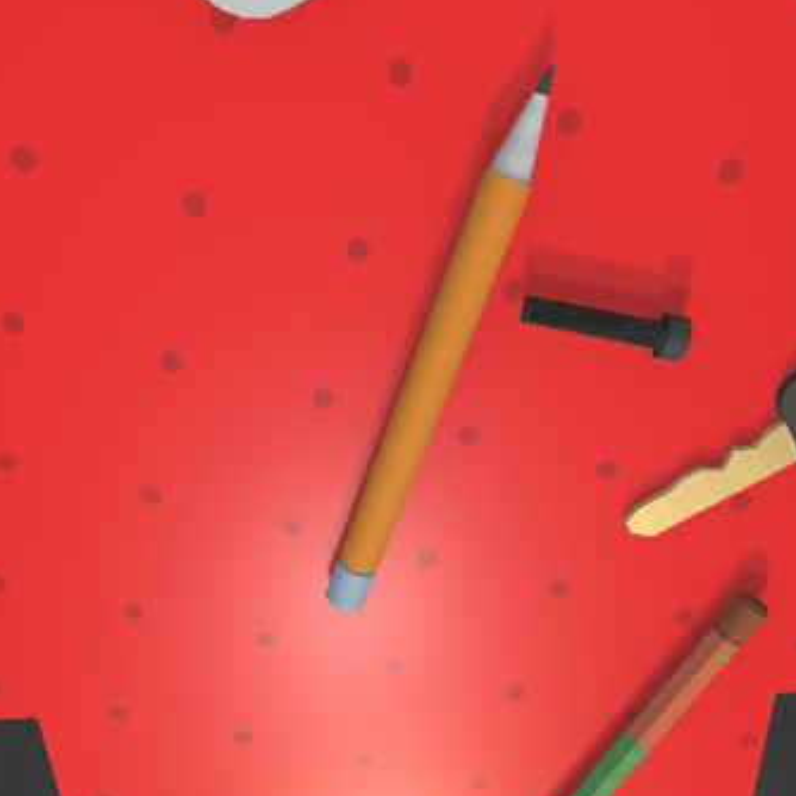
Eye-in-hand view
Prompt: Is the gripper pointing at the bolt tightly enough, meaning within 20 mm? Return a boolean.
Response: false

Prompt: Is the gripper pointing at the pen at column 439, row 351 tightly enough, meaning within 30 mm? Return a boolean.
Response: true

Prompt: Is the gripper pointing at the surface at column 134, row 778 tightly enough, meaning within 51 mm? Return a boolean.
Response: false

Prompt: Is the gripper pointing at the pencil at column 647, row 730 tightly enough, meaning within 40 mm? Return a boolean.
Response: false

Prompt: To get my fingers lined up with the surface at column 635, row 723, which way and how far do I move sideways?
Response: Looks like 51 mm to the right.

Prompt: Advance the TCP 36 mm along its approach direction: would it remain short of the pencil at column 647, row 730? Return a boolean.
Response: true

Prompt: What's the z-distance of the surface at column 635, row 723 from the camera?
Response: I'd estimate 196 mm.

